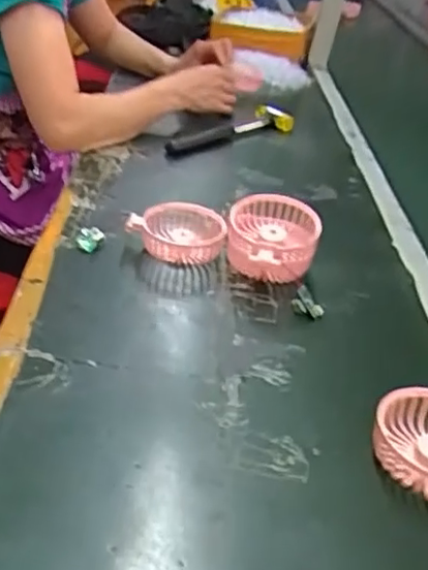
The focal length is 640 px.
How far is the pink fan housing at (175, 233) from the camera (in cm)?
72.3
